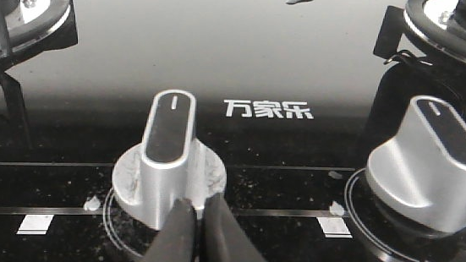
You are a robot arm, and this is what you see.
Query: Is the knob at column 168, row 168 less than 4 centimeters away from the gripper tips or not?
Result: Yep.
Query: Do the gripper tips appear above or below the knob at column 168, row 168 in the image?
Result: Below.
